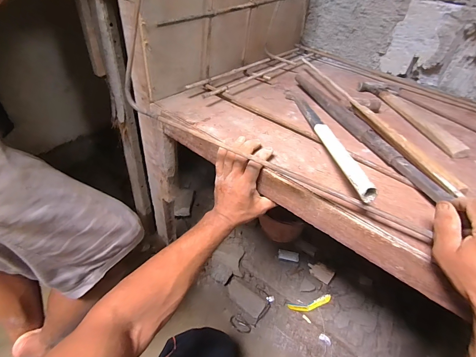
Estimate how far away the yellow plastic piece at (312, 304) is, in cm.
91.5
